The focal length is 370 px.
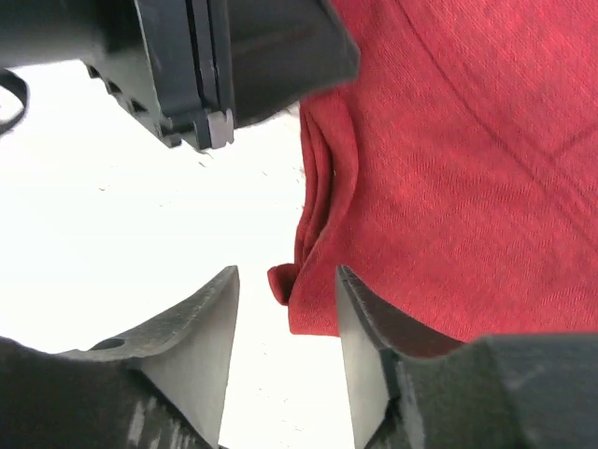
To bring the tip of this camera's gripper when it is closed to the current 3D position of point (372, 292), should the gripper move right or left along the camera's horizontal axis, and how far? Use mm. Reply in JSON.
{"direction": "right", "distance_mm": 28}

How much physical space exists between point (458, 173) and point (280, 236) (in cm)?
10.1

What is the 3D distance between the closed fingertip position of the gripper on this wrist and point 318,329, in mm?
63

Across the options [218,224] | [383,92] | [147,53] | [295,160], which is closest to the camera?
[147,53]

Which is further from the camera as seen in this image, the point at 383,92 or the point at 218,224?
the point at 218,224

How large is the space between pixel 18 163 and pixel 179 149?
0.115 m

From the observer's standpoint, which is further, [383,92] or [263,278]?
[263,278]

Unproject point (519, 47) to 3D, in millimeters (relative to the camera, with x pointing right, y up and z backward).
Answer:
(93, 76, -155)

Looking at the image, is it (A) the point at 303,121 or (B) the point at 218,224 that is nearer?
(A) the point at 303,121

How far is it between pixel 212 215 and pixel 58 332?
18.4 cm

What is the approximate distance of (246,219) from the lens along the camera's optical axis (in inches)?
8.49

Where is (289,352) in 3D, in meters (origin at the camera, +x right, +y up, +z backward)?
(-0.009, -0.086, -0.252)

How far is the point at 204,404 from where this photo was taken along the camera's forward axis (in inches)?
3.77

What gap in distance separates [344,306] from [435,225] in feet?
0.312

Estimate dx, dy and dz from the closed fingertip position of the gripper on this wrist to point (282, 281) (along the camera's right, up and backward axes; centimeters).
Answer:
(-0.4, -0.9, -4.3)

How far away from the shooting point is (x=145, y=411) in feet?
0.202

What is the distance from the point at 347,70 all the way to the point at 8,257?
276 millimetres

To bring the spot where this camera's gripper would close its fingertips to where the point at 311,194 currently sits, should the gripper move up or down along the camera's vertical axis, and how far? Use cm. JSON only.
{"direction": "up", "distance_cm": 3.7}

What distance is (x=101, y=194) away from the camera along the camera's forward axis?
0.229 metres

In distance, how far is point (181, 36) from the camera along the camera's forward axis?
0.254 ft

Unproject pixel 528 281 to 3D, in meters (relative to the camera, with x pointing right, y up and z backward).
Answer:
(0.123, -0.030, -0.197)

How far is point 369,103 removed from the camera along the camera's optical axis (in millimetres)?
176

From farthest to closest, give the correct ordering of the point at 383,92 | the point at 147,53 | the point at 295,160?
the point at 295,160
the point at 383,92
the point at 147,53

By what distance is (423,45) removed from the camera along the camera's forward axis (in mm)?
161

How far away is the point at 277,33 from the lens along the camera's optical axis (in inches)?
4.74

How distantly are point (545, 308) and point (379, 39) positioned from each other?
16.8 cm

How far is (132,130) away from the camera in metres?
0.206
